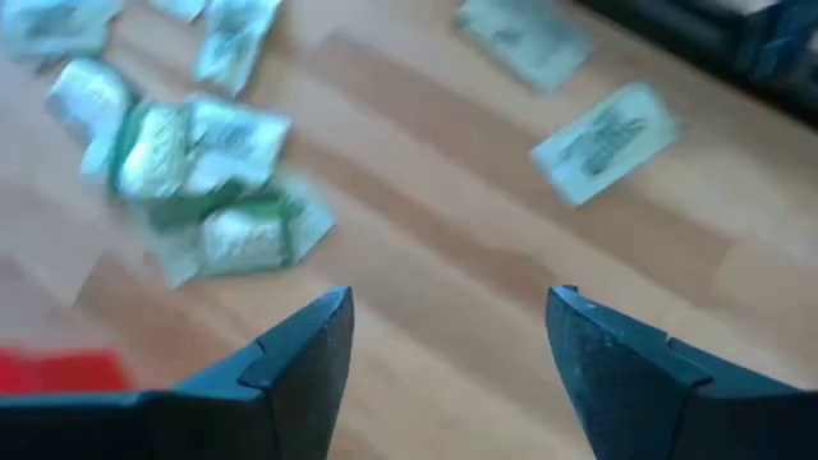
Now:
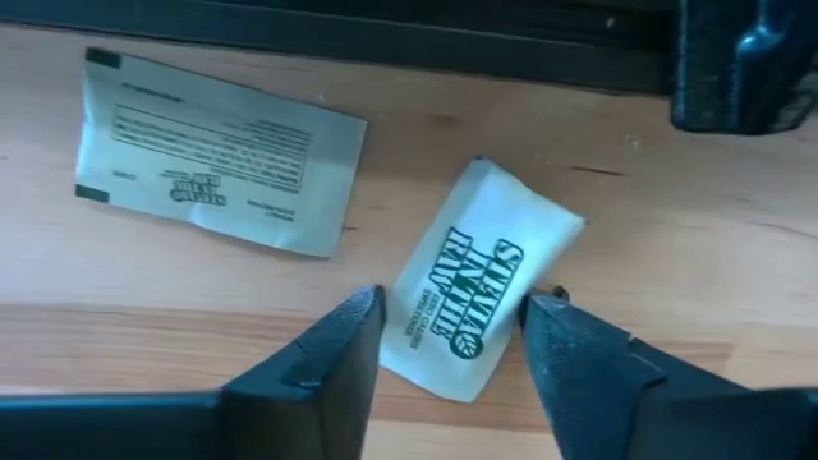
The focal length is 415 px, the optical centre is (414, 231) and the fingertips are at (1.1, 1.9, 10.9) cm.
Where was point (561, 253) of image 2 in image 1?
[657, 152]
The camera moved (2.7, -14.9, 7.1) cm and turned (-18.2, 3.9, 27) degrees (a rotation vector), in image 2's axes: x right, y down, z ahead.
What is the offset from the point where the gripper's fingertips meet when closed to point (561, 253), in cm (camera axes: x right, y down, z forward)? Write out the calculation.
Same point in image 1: (657, 152)
Lens distortion: small
With the camera's turn undone = (657, 152) rotated by (18.2, -3.9, -27) degrees = (555, -104)
Disparity in y = -104 - 253 = -357 px
Pixels from centre = -104 - 231 = -335 px
Depth = (focal length * move down - pixels from centre * move ahead) / disparity = (415 * (-14.9) - (-335) * 7.1) / (-357) = (-6183.5 - (-2378.5)) / (-357) = -3805 / (-357) = 10.7 cm
Right of the camera = (x - centre x) * depth / focal length = (561 - 414) * 10.7 / 415 = 3.8 cm
Down from the camera = (y - centre y) * depth / focal length = (253 - 231) * 10.7 / 415 = 0.6 cm
Offset = (right, down, depth) - fingertips = (3.8, 0.6, 10.7) - (1.1, 1.9, 10.9) = (2.7, -1.3, -0.2) cm
Between the fingers? maybe
